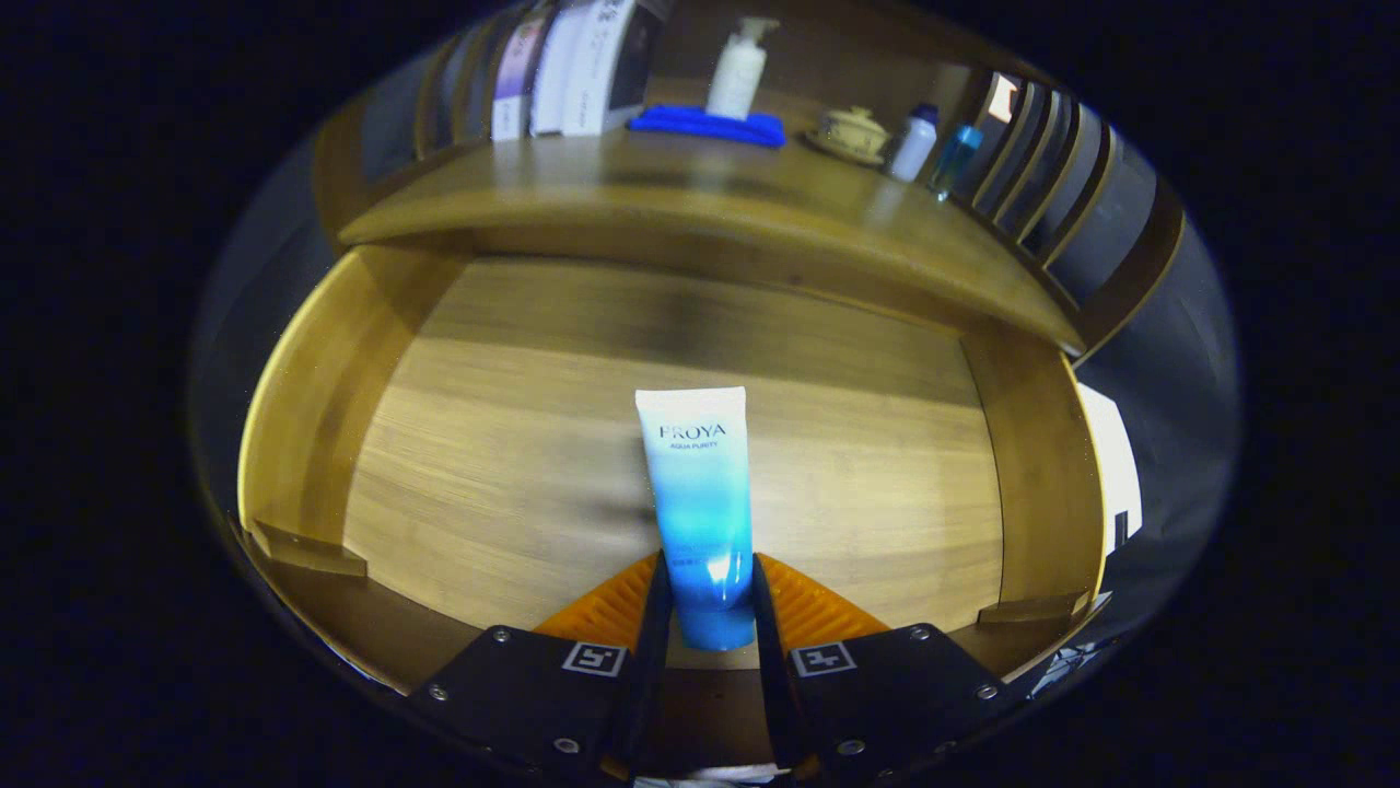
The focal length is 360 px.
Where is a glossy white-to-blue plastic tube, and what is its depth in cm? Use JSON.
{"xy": [701, 505], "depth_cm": 11.7}
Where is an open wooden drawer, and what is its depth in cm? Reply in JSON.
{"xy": [492, 461], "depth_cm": 17.4}
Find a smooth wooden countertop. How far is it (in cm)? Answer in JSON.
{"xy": [657, 208], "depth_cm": 12.8}
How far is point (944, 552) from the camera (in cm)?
18.3
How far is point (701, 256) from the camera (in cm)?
24.5
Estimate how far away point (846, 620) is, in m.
0.08
